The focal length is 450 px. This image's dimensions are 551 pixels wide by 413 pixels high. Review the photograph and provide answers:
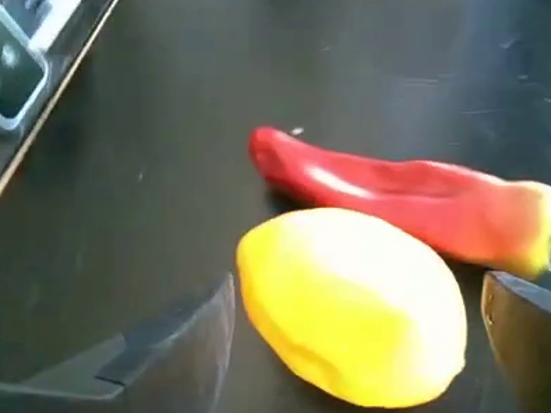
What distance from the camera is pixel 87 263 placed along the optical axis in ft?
0.669

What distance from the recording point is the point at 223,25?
272 mm

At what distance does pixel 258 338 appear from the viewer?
0.574ft

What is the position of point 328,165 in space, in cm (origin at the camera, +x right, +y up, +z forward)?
(2.1, 1.6, 17.3)

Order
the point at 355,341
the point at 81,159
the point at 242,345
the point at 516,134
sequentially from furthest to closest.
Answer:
the point at 81,159
the point at 516,134
the point at 242,345
the point at 355,341

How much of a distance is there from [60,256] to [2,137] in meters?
0.076

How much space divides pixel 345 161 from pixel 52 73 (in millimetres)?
184

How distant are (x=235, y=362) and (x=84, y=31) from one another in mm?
223

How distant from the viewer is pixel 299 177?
175 millimetres

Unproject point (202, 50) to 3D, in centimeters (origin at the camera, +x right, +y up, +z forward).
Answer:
(-4.0, 8.8, 26.3)

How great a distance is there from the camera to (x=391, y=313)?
0.123m

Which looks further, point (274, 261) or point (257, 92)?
point (257, 92)

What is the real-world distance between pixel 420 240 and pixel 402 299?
0.126 feet

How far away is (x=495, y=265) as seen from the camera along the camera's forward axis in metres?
0.150

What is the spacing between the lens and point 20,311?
0.197m

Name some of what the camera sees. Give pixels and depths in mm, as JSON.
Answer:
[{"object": "yellow oval lemon", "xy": [355, 304], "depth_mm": 125}, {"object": "long red chili pepper", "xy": [428, 207], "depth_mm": 155}]

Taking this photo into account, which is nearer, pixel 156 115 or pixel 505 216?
pixel 505 216

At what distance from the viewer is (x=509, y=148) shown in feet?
0.657
